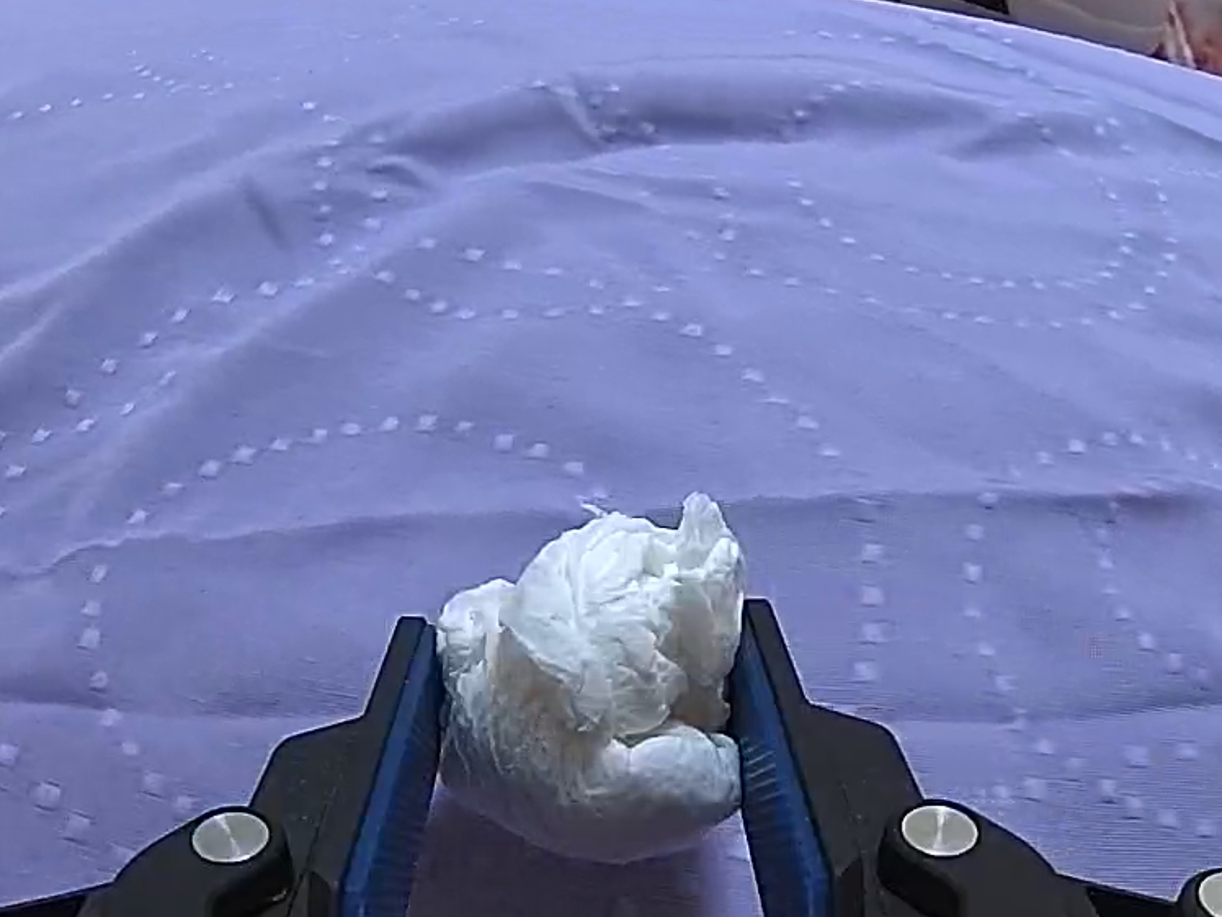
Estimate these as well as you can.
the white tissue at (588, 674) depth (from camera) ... 9.7 centimetres
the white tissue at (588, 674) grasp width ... 3.0 centimetres
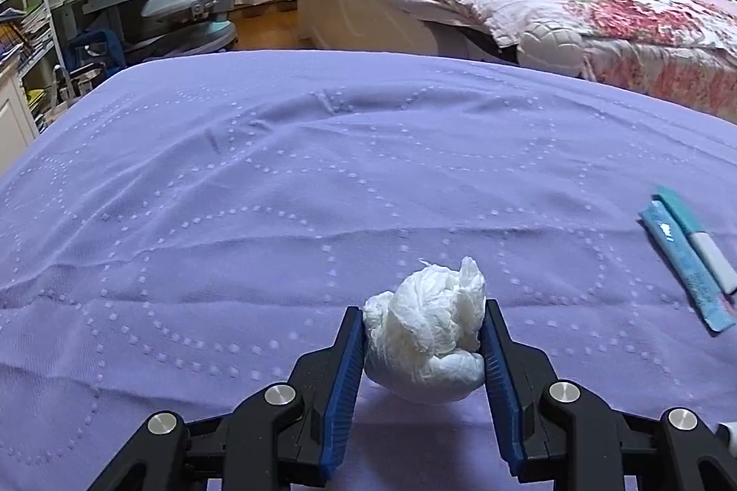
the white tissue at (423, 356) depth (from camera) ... 9.7 centimetres
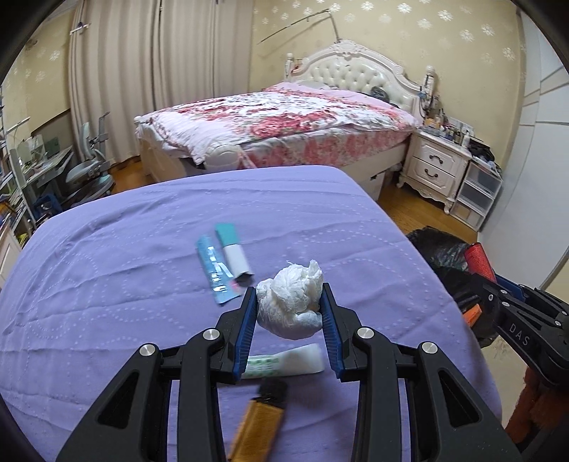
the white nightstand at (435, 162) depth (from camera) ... 137.3 centimetres
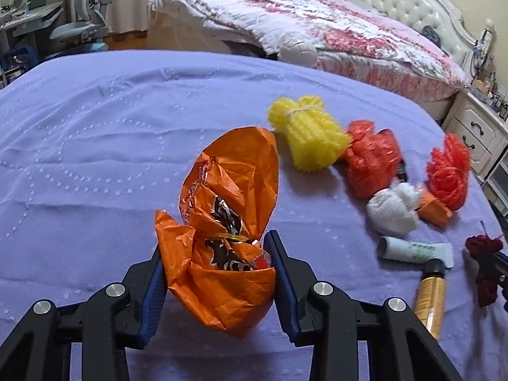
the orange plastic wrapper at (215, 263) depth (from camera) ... 9.7 centimetres
